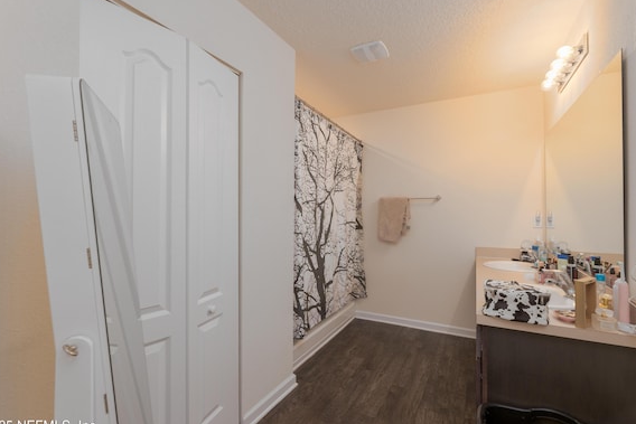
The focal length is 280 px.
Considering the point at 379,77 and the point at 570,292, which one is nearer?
the point at 570,292

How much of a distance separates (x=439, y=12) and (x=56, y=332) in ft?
7.19

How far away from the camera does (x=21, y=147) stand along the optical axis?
818mm

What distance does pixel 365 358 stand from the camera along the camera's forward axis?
2.42 metres

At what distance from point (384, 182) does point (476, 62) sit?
150 centimetres

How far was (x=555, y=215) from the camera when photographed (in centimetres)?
214

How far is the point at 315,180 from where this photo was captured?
2438 mm

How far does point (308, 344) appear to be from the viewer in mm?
2453

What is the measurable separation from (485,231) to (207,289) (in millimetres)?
2637

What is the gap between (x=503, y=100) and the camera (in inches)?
105

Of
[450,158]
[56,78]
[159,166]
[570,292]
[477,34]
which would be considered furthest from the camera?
[450,158]

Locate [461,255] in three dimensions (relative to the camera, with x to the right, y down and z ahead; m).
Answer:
(1.53, 0.46, 2.86)

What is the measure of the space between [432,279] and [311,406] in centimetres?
185

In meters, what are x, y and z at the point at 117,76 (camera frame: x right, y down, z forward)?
(-0.74, -0.50, 1.06)

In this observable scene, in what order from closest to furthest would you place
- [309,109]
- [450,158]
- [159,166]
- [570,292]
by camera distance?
[159,166]
[570,292]
[309,109]
[450,158]

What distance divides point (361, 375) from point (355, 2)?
8.46ft

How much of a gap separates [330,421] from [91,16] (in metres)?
2.25

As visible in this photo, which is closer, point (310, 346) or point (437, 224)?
point (310, 346)

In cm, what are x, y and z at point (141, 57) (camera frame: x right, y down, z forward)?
(-69, -61, 112)

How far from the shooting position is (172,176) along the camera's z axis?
1222 millimetres

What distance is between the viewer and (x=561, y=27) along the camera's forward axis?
1.72 metres

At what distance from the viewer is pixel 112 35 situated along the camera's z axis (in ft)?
3.42

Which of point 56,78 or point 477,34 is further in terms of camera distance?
point 477,34
